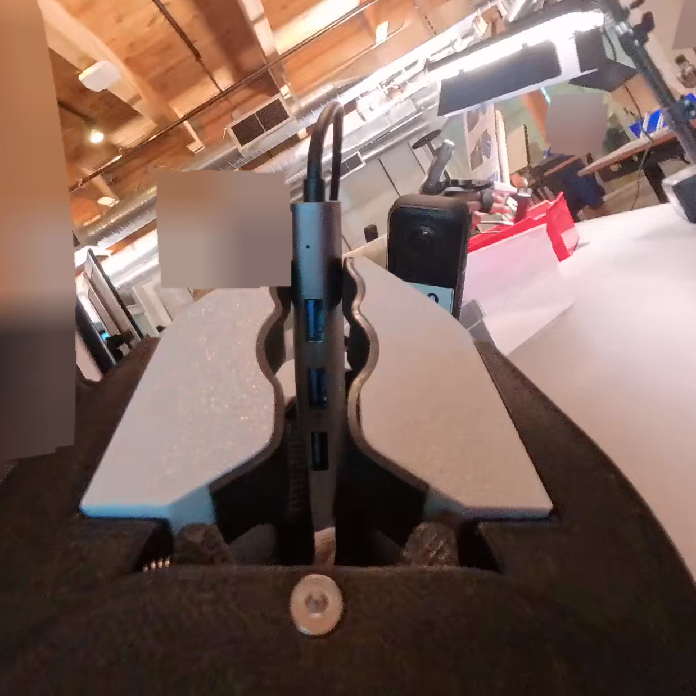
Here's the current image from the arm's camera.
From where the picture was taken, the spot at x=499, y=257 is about 51.0 cm away.
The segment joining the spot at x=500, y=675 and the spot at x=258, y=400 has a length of 4.9 cm.
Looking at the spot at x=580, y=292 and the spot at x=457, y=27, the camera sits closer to the spot at x=580, y=292.
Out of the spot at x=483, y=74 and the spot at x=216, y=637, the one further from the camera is the spot at x=483, y=74.
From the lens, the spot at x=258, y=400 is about 8.1 cm away.
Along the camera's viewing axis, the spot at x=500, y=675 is 5.1 cm out.
